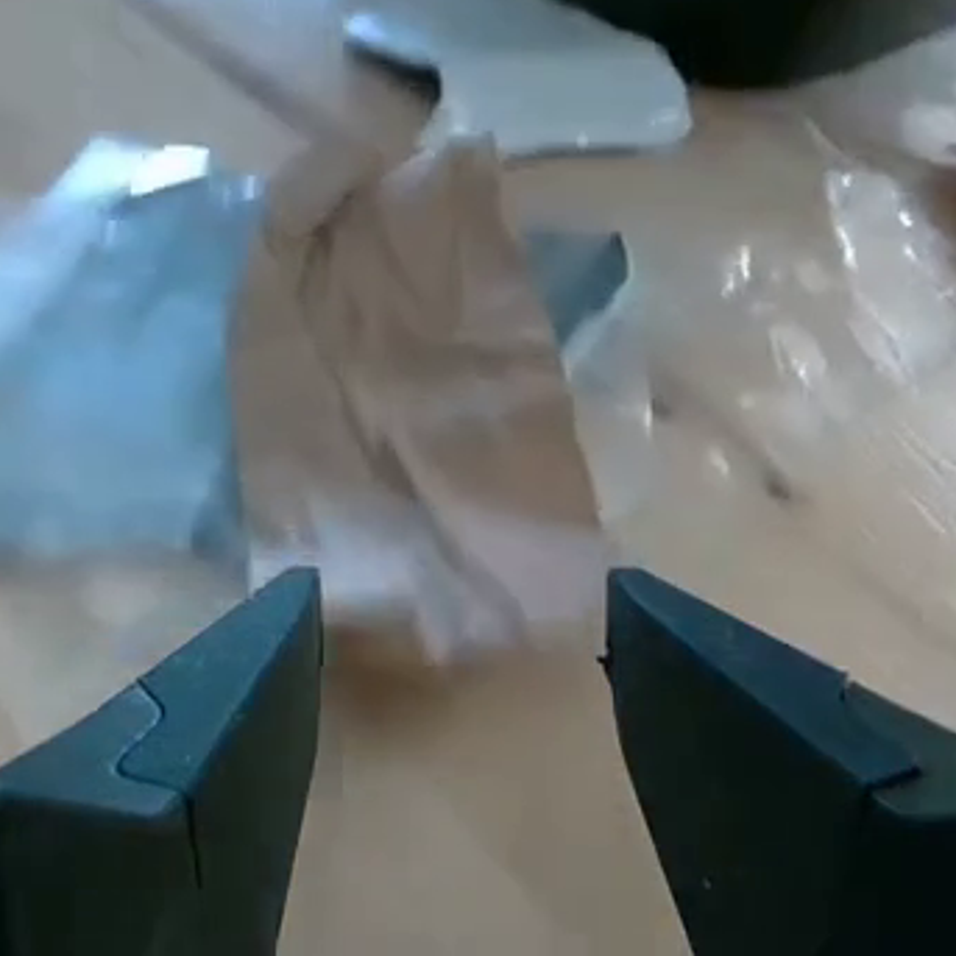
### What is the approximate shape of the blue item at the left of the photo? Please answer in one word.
Rectangular

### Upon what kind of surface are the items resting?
A light tan, wood-like surface

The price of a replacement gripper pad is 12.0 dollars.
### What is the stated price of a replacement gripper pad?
The stated price of a replacement gripper pad is 12.0 dollars.

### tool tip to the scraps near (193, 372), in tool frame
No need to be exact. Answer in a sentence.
The arm brings its fingertips to the scraps near (193, 372) by translating the gripper 5 cm left, 1 cm up and 8 cm forward.

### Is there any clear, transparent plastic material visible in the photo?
Yes, clear plastic material is visible on the right side.

